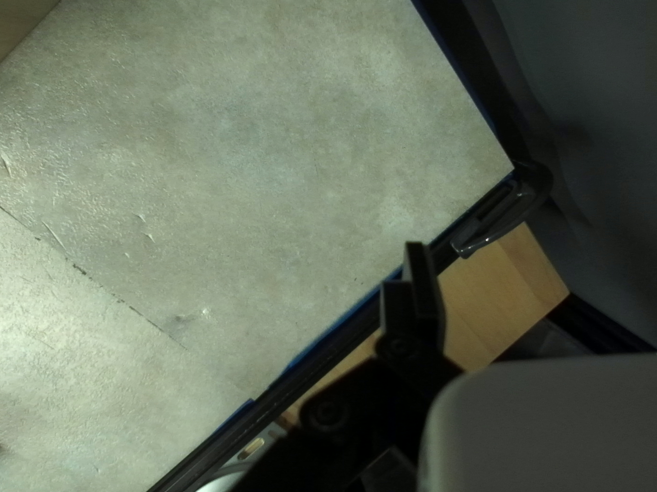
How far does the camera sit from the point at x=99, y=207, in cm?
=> 34.8 centimetres from the camera.
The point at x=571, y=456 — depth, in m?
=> Maybe 0.063 metres.
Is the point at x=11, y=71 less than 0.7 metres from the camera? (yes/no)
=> Yes
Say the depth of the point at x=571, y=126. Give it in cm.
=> Roughly 42.7 centimetres.
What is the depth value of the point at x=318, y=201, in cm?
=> About 38.4 centimetres from the camera.
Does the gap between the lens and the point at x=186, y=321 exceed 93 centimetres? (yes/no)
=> No
